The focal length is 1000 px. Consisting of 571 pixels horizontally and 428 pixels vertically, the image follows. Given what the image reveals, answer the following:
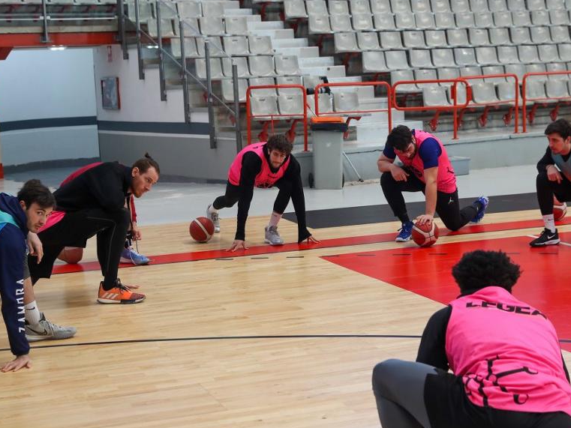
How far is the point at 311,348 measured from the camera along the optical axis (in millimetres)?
5391

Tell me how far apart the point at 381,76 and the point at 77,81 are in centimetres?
616

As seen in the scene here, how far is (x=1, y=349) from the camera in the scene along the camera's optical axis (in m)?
5.67

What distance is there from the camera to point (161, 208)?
1093 centimetres

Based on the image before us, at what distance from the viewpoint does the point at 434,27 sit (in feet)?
52.1

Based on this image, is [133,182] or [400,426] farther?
[133,182]

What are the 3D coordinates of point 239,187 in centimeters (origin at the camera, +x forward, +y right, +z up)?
(818, -37, 21)

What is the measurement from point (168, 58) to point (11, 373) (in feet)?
29.1

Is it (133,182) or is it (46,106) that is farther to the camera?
(46,106)

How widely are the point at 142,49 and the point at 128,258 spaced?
6.53 metres

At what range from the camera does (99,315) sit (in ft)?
20.8

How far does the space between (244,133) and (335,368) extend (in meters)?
8.14

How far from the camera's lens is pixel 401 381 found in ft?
9.96

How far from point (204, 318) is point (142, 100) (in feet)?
28.4

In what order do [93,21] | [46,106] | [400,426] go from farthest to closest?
1. [46,106]
2. [93,21]
3. [400,426]

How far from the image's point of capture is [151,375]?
5.02 metres

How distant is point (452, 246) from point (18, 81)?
1153 centimetres

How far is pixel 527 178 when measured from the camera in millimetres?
12306

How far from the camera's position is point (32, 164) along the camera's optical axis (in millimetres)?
17501

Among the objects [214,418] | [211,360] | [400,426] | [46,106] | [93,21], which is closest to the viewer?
[400,426]

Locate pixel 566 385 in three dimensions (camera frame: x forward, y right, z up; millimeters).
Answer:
(2866, 805, -493)

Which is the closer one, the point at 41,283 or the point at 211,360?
the point at 211,360

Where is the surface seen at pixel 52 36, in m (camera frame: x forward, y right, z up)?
(13.97, -3.24, 2.47)
